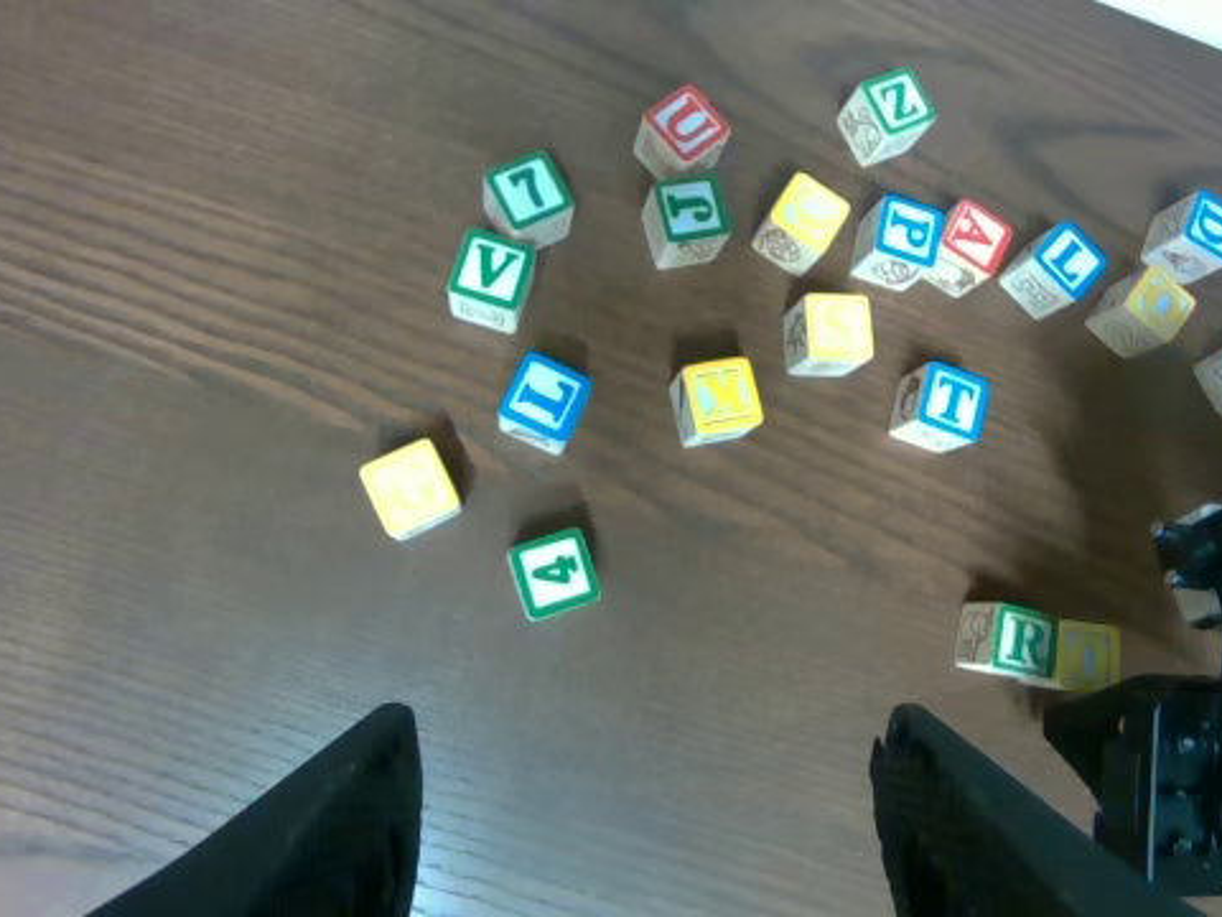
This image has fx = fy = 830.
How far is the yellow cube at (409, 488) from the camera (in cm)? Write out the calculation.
Actual size ≈ 3.3 cm
Edges: (392, 454), (430, 529)
Size in the image = √((430 − 392)² + (529 − 454)²) = 84 px
Distance from the camera = focal length × actual size ÷ size in the image = 830 × 3.3 ÷ 84 = 32.6 cm
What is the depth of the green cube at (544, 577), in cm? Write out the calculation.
Actual size ≈ 3.0 cm
Edges: (518, 586), (591, 562)
Size in the image = √((591 − 518)² + (586 − 562)²) = 77 px
Distance from the camera = focal length × actual size ÷ size in the image = 830 × 3.0 ÷ 77 = 32.3 cm
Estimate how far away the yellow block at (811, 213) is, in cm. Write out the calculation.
Actual size ≈ 3.0 cm
Edges: (781, 193), (836, 230)
Size in the image = √((836 − 781)² + (230 − 193)²) = 66 px
Distance from the camera = focal length × actual size ÷ size in the image = 830 × 3.0 ÷ 66 = 37.7 cm
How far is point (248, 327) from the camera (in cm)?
35.4
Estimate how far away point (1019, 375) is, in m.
0.41
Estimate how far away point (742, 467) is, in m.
0.38
